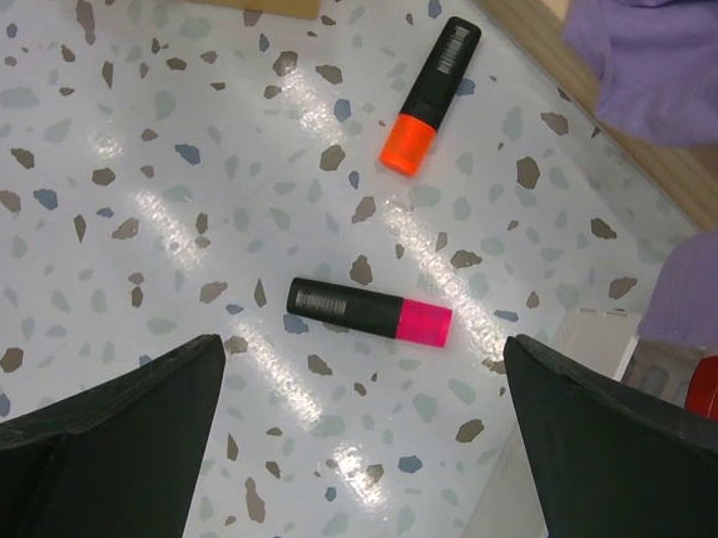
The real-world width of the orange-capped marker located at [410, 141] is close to three centimetres.
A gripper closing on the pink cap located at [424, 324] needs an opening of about three centimetres.
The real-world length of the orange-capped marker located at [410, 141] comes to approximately eleven centimetres.
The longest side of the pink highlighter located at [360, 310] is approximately ten centimetres.
